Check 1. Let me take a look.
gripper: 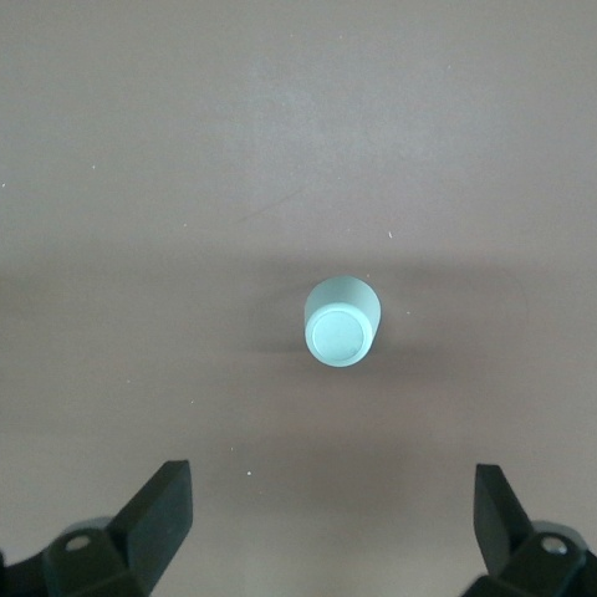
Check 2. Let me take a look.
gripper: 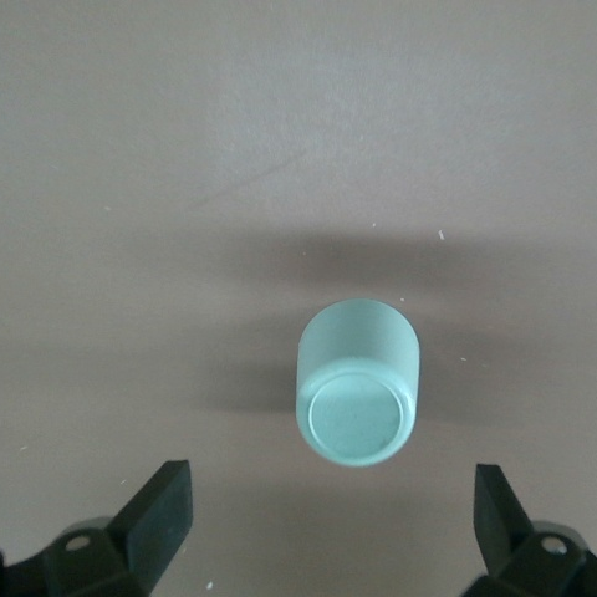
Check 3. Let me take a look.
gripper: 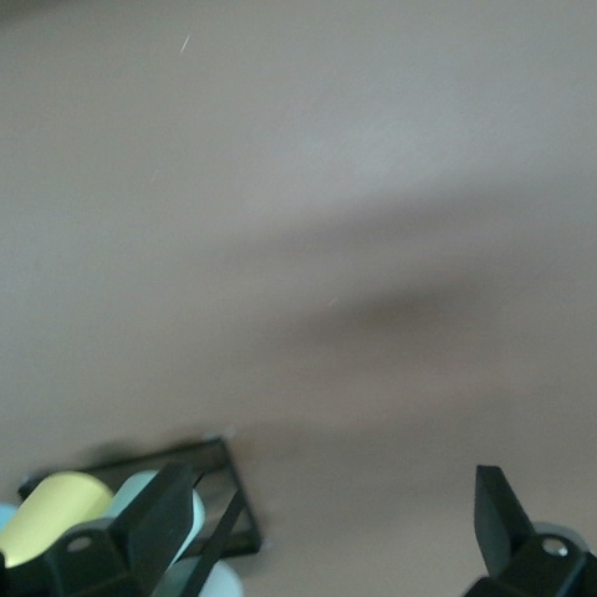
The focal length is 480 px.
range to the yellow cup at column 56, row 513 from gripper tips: 12.9 inches.
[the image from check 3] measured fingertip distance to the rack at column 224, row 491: 14.7 inches.
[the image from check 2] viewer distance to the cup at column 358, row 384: 8.6 inches.
